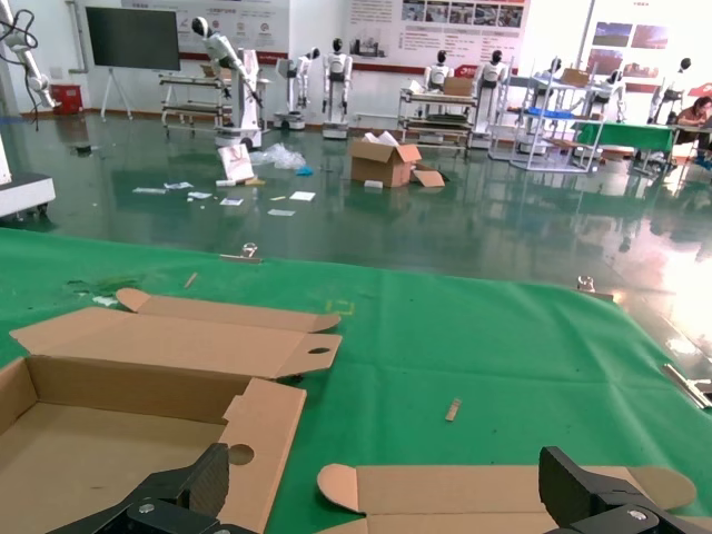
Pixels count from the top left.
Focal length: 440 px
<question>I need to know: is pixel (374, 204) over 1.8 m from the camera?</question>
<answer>Yes.</answer>
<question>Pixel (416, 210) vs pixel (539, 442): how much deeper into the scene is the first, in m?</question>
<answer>3.21</answer>
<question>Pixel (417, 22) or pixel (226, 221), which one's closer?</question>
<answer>pixel (226, 221)</answer>
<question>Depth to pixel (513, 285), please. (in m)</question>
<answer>0.74</answer>
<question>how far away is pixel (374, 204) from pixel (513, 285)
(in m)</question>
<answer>3.02</answer>
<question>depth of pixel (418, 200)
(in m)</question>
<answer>3.87</answer>
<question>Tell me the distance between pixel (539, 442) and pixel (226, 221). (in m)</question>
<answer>2.99</answer>
